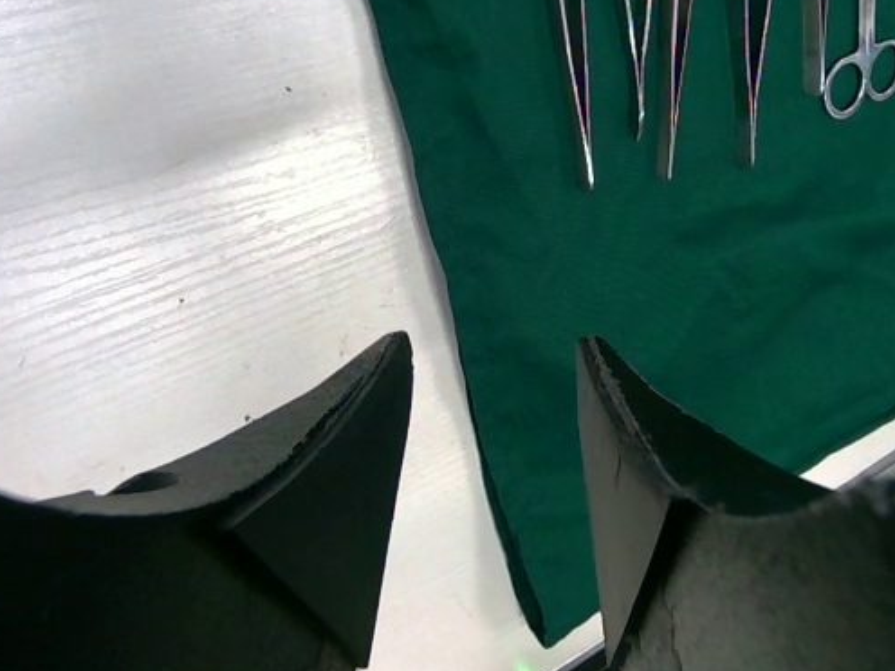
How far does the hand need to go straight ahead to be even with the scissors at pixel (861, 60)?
198 mm

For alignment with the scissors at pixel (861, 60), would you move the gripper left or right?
right

